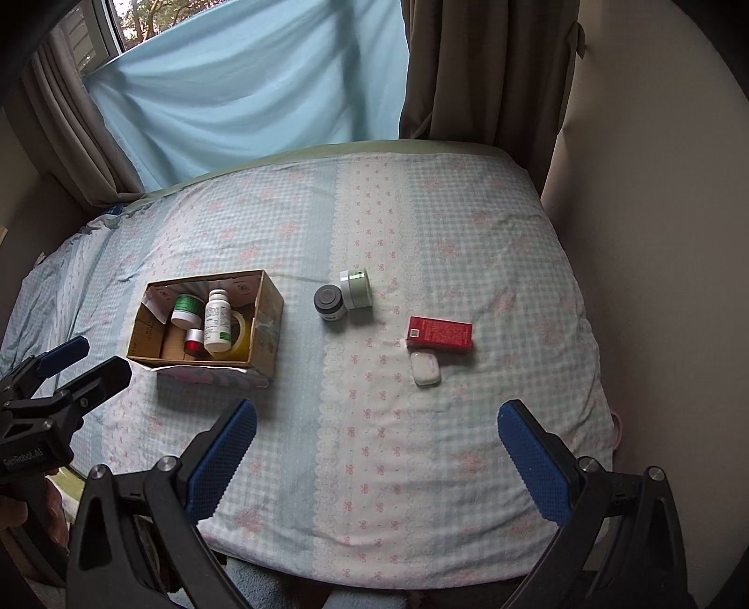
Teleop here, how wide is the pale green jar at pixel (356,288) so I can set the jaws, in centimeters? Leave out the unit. 4.6
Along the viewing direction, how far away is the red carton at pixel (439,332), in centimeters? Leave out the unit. 44.3
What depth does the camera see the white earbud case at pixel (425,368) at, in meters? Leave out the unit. 0.447
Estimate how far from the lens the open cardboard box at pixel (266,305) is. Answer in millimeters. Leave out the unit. 458
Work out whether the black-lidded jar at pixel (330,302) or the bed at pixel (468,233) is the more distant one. bed
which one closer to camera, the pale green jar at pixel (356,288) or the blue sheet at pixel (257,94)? pale green jar
